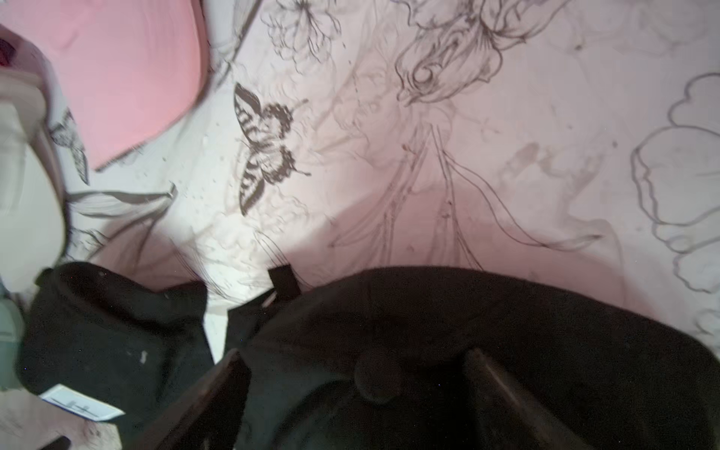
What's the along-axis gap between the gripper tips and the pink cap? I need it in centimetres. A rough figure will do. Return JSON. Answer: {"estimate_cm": 14}
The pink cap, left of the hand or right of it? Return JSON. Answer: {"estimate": "left"}
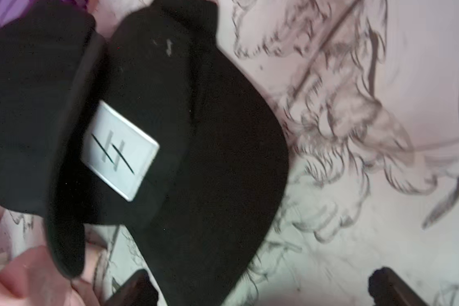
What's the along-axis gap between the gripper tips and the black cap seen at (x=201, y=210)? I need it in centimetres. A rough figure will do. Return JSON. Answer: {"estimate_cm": 8}
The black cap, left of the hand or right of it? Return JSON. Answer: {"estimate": "left"}
